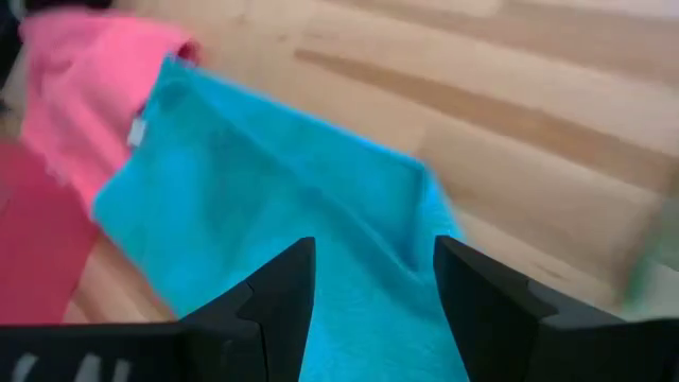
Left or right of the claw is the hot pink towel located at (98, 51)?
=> Left.
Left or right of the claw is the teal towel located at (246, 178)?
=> Left.
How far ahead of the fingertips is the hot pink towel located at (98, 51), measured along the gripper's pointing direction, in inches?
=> Around 8.7 in.
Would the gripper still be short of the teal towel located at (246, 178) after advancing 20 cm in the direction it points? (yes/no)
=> No.
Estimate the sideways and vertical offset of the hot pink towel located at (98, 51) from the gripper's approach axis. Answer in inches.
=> Left by 8.8 in, up by 2.6 in.
